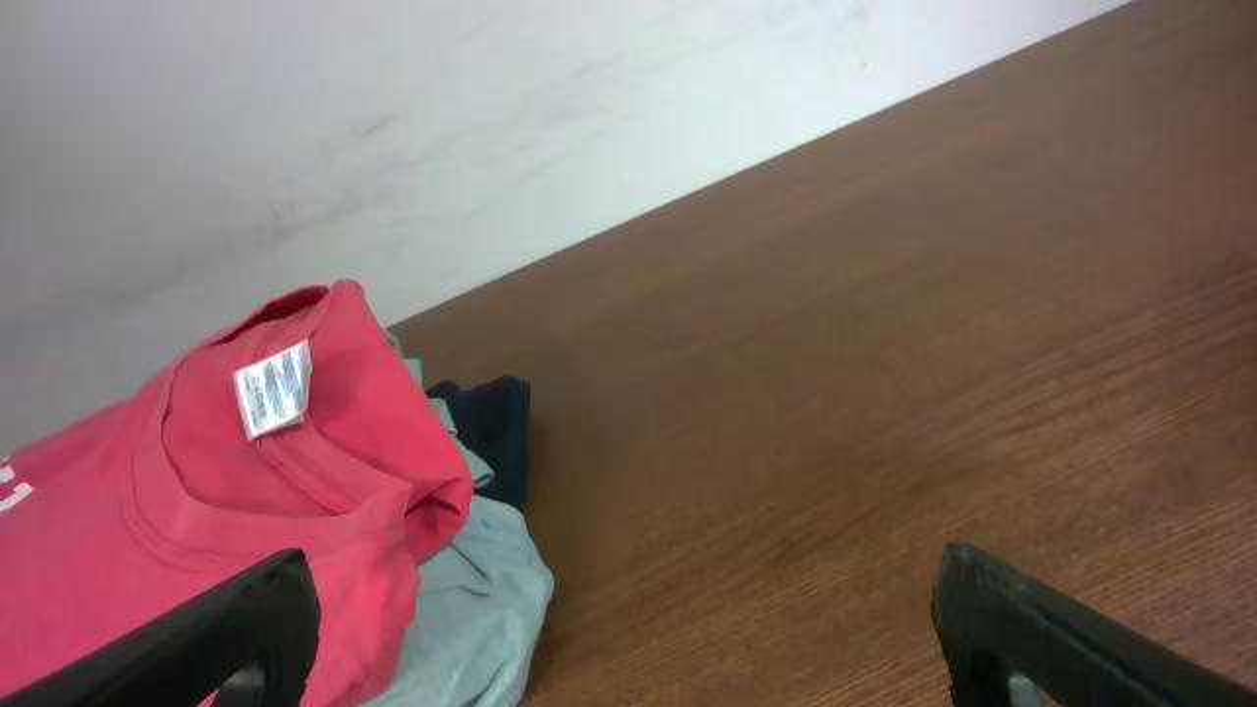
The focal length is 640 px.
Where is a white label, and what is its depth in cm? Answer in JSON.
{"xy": [272, 381], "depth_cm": 27.3}
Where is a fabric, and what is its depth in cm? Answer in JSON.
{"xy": [163, 501], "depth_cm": 23.7}
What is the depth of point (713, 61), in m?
0.579
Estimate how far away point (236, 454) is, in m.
0.257
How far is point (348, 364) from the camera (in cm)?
29.5
